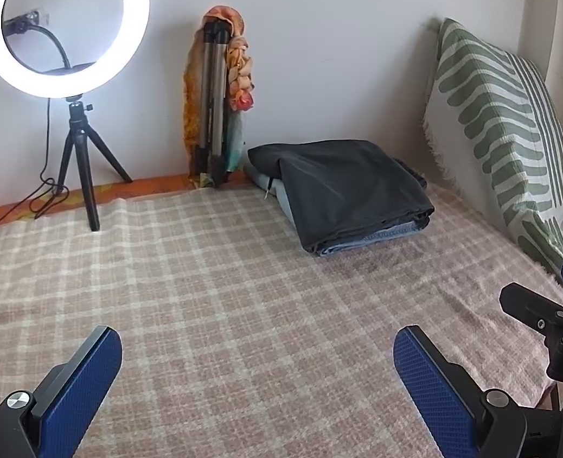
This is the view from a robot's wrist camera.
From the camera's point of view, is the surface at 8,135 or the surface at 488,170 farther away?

The surface at 488,170.

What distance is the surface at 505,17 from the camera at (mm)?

758 mm.

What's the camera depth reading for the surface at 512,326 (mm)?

383 mm.

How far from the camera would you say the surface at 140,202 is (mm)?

533 mm.

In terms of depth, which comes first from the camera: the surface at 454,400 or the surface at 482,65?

The surface at 454,400.

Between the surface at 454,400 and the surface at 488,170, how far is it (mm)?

765 mm.

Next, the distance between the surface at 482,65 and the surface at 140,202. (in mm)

824 mm.

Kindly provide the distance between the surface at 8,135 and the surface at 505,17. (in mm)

1410 mm.

